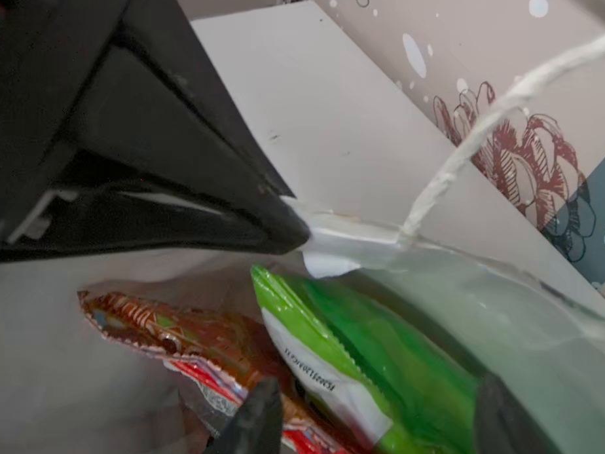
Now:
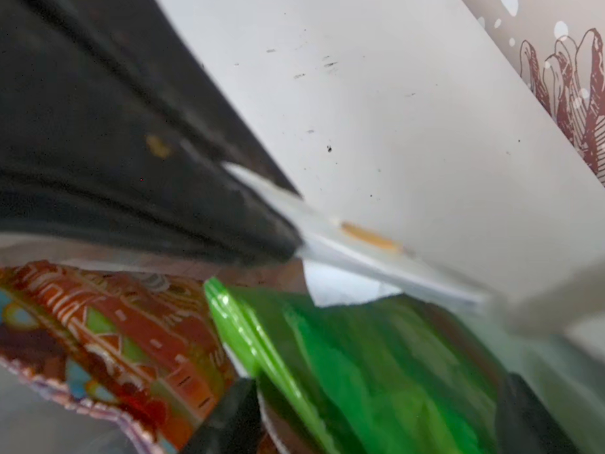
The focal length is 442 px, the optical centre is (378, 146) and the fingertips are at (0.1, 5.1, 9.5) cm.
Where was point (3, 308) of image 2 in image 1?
[104, 318]
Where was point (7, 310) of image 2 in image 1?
[107, 319]
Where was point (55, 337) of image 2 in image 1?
[139, 333]
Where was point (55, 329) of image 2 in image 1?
[137, 329]
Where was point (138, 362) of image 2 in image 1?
[196, 339]
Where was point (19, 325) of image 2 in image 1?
[117, 326]
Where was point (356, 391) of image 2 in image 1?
[345, 319]
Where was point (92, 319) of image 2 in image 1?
[160, 319]
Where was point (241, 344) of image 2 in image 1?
[278, 301]
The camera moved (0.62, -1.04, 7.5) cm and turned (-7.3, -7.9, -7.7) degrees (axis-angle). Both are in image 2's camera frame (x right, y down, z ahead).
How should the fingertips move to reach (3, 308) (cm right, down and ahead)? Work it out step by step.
Same point in image 1: (104, 318)
Lens distortion: small
With the camera's turn undone = (104, 318) rotated by (7.3, 7.9, 7.7) degrees = (175, 216)
Shift in x = 175 - 3 = 172 px
Pixels from centre = 175 - 378 = -203 px
Depth = (focal length * move right - pixels from centre * move ahead) / shift = (442 * 0.62 - (-203) * 7.5) / 172 = (274.04 - (-1522.5)) / 172 = 1796.54 / 172 = 10.4 cm
Right of the camera ~ -8.9 cm
Down from the camera ~ 3.6 cm
Offset = (right, down, depth) - fingertips = (-8.9, 3.6, 10.4) - (0.1, 5.1, 9.5) = (-9.0, -1.5, 0.9) cm
Would the fingertips close on that exact spot? no
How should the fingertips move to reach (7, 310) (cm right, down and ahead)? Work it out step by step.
Same point in image 1: (107, 319)
Lens distortion: small
With the camera's turn undone = (107, 319) rotated by (7.3, 7.9, 7.7) degrees = (178, 218)
Shift in x = 178 - 7 = 171 px
Pixels from centre = 178 - 378 = -200 px
Depth = (focal length * move right - pixels from centre * move ahead) / shift = (442 * 0.62 - (-200) * 7.5) / 171 = (274.04 - (-1500)) / 171 = 1774.04 / 171 = 10.4 cm
Right of the camera ~ -8.8 cm
Down from the camera ~ 3.6 cm
Offset = (right, down, depth) - fingertips = (-8.8, 3.6, 10.4) - (0.1, 5.1, 9.5) = (-8.9, -1.5, 0.9) cm
Would the fingertips close on that exact spot? no
